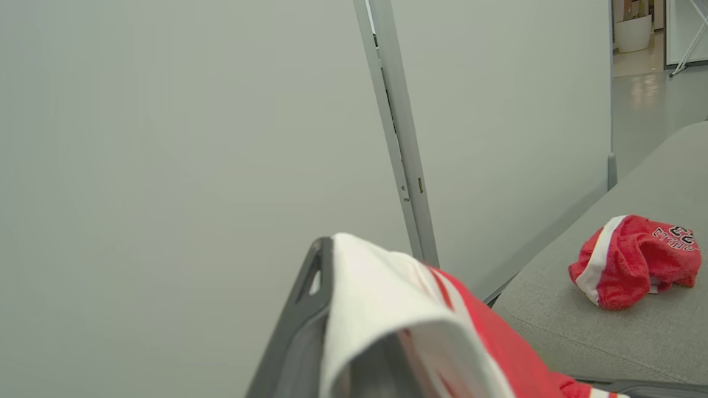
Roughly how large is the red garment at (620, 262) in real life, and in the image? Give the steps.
Actual span ≈ 18.7 cm
Edges: (571, 278), (695, 238)
Span in pixels = √((695 - 571)² + (278 - 238)²) = 130 px
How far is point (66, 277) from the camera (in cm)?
47.0
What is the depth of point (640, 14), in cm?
377.2
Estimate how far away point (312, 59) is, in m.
0.609
